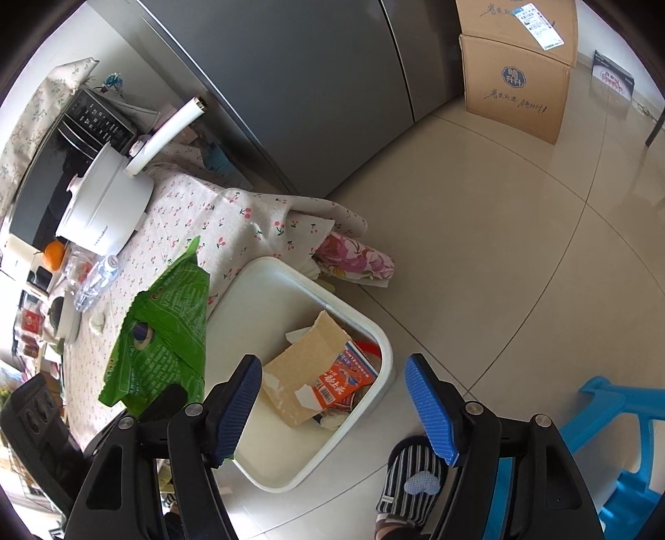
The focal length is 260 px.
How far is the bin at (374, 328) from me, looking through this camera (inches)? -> 9.2 inches.
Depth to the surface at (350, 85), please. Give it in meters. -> 0.413 meters.
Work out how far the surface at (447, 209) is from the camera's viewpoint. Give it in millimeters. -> 531 millimeters.
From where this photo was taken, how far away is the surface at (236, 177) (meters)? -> 0.735 meters.
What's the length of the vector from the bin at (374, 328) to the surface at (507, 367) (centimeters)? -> 34.5 centimeters.
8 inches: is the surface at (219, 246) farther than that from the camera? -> Yes.
